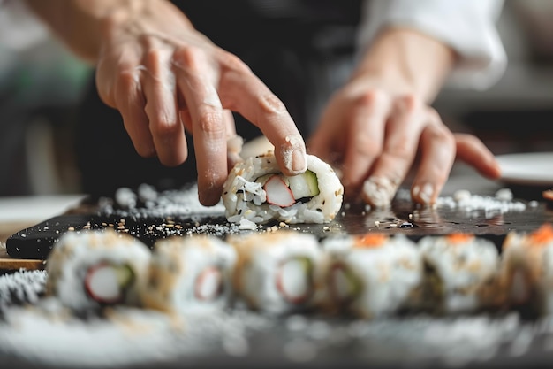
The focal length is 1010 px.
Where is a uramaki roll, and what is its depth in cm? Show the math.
Position in the image: (282, 192)
Opposite edges: (223, 191), (343, 194)
Size in the image = √((343 - 223)² + (194 - 191)²) = 120 px
Real size ≈ 5.3 cm
Depth = focal length × real size / size in the image = 1010 × 5.3 / 120 = 44.6 cm
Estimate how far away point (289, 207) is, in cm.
44.5
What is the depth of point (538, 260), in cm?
33.0
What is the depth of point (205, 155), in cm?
45.1
